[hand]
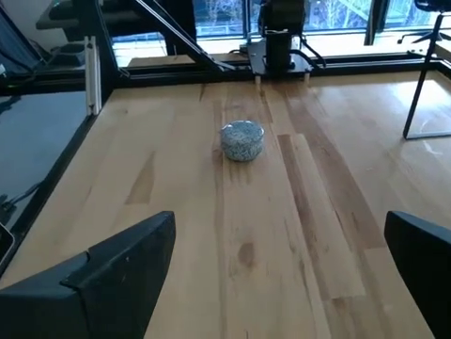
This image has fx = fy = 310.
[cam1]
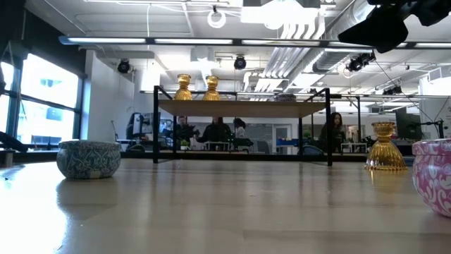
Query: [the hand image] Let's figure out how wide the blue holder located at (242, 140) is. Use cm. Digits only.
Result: 6.3
